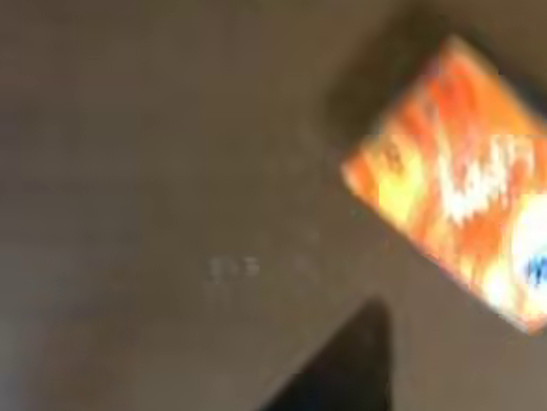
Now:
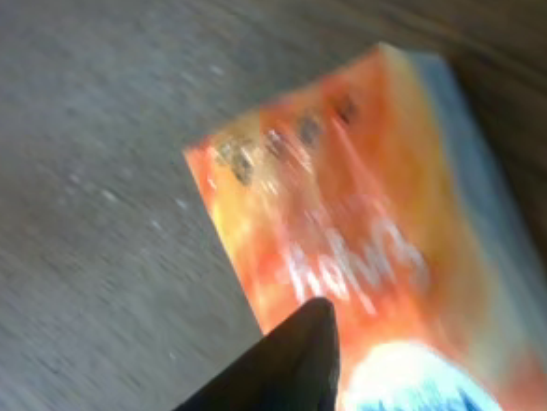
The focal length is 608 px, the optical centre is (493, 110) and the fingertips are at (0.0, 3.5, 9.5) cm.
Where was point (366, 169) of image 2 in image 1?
[474, 118]
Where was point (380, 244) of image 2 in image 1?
[498, 161]
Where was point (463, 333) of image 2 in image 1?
out of view
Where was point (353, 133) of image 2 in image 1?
[457, 101]
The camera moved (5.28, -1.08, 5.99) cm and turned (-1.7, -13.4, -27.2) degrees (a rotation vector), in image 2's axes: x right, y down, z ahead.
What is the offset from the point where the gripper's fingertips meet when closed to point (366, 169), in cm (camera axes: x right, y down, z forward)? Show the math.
Match in image 1: (474, 118)
Lens distortion: small
Without the rotation = (474, 118) rotated by (1.7, 13.4, 27.2) degrees = (615, 124)
Parallax in x = 615 - 366 = 249 px
Pixels from centre = 615 - 493 = 122 px
Depth = (focal length * move right - pixels from centre * move ahead) / parallax = (608 * 5.28 - 122 * 5.99) / 249 = (3210.24 - 730.78) / 249 = 2479.46 / 249 = 10.0 cm
Right of the camera = (x - centre x) * depth / focal length = (366 - 493) * 10.0 / 608 = -2.1 cm
Down from the camera = (y - centre y) * depth / focal length = (169 - 110) * 10.0 / 608 = 1.0 cm
From the fingertips = (right, down, depth) - fingertips = (-2.1, 1.0, 10.0) - (0.0, 3.5, 9.5) = (-2.1, -2.5, 0.5) cm
If I closed now, would that point be between the fingertips? no
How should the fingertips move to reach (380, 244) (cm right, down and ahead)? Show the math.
Match in image 1: (498, 161)
Lens distortion: small
Without the rotation = (498, 161) rotated by (1.7, 13.4, 27.2) degrees = (617, 175)
Parallax in x = 617 - 380 = 237 px
Pixels from centre = 617 - 493 = 124 px
Depth = (focal length * move right - pixels from centre * move ahead) / parallax = (608 * 5.28 - 124 * 5.99) / 237 = (3210.24 - 742.76) / 237 = 2467.48 / 237 = 10.4 cm
Right of the camera = (x - centre x) * depth / focal length = (380 - 493) * 10.4 / 608 = -1.9 cm
Down from the camera = (y - centre y) * depth / focal length = (244 - 110) * 10.4 / 608 = 2.3 cm
From the fingertips = (right, down, depth) - fingertips = (-1.9, 2.3, 10.4) - (0.0, 3.5, 9.5) = (-1.9, -1.2, 0.9) cm
If I closed now, would that point be between the fingertips? maybe
